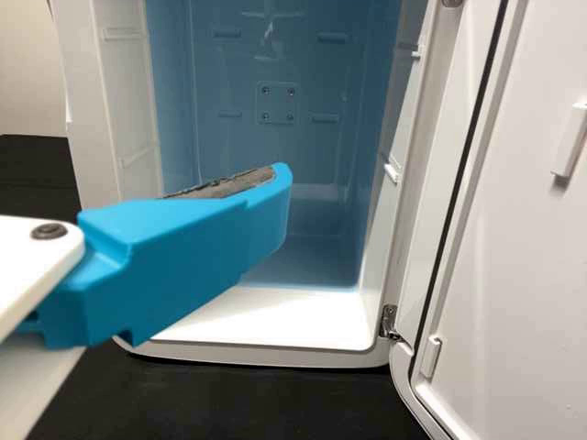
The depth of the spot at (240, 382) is 14.0 in.
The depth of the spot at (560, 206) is 8.2 in.
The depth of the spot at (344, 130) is 17.7 in.
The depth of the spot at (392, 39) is 13.7 in.
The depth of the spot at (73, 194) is 28.0 in.
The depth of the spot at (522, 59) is 8.6 in.
